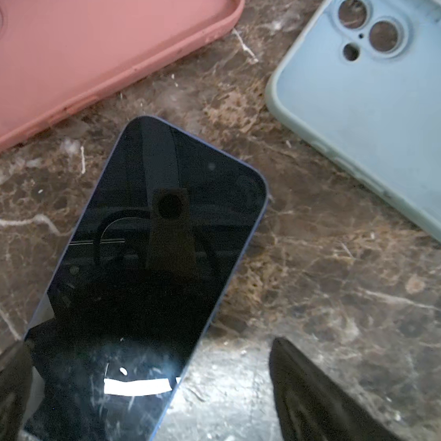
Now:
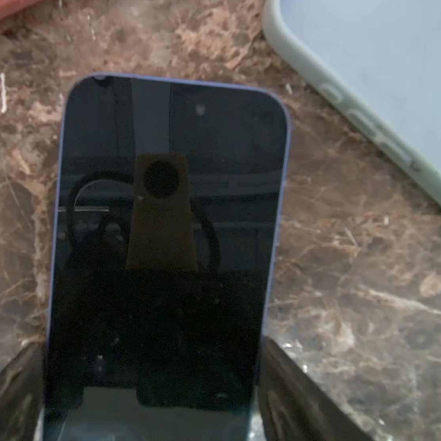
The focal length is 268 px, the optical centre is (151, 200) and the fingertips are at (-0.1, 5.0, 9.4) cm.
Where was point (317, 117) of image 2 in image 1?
[311, 162]
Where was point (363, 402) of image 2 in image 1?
[372, 383]
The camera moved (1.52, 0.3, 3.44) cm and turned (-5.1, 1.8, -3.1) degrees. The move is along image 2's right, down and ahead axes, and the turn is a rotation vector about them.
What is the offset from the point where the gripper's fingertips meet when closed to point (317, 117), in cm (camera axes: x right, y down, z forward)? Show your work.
In image 1: (311, 162)
Lens distortion: small
Corrected for the turn = (311, 162) rotated by (5.1, -1.8, 3.1) degrees = (305, 147)
Parallax in y = 147 - 117 = 30 px
Pixels from centre = 147 - 200 = -53 px
Depth = (focal length · move down - pixels from centre · move ahead) / parallax = (268 · 0.3 - (-53) · 3.44) / 30 = (80.4 - (-182.32)) / 30 = 262.72 / 30 = 8.8 cm
Right of the camera = (x - centre x) · depth / focal length = (317 - 151) · 8.8 / 268 = 5.5 cm
Down from the camera = (y - centre y) · depth / focal length = (117 - 200) · 8.8 / 268 = -2.7 cm
From the fingertips = (right, down, depth) - fingertips = (5.5, -2.7, 8.8) - (-0.1, 5.0, 9.4) = (5.6, -7.7, -0.6) cm
Would the fingertips close on that exact spot? no
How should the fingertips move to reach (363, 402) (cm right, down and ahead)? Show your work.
In image 1: (372, 383)
Lens distortion: small
Corrected for the turn = (372, 383) rotated by (5.1, -1.8, 3.1) degrees = (338, 357)
Parallax in y = 357 - 402 = -45 px
Pixels from centre = 357 - 200 = 157 px
Depth = (focal length · move down - pixels from centre · move ahead) / parallax = (268 · 0.3 - 157 · 3.44) / (-45) = (80.4 - 540.08) / (-45) = -459.68 / (-45) = 10.2 cm
Right of the camera ≈ 8.1 cm
Down from the camera ≈ 7.2 cm
From the fingertips = (right, down, depth) - fingertips = (8.1, 7.2, 10.2) - (-0.1, 5.0, 9.4) = (8.2, 2.2, 0.8) cm
Would the fingertips close on that exact spot? no
